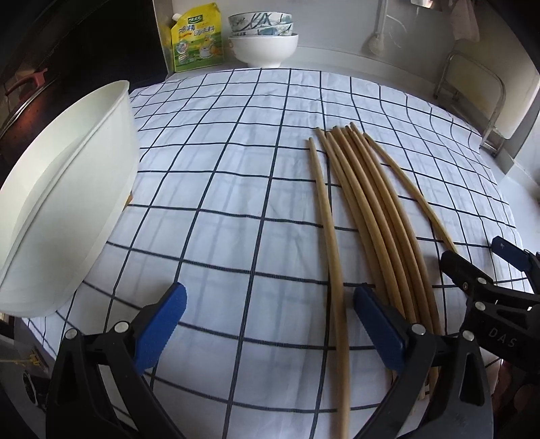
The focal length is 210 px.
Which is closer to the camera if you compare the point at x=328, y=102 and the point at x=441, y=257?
the point at x=441, y=257

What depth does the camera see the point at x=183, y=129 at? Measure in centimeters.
around 20.3 cm

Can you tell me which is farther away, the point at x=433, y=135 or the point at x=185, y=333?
the point at x=433, y=135

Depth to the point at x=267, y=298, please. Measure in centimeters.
around 11.3 cm

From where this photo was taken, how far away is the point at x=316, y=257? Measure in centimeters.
around 12.5 cm

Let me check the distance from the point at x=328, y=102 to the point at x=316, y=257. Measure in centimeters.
around 22.0 cm

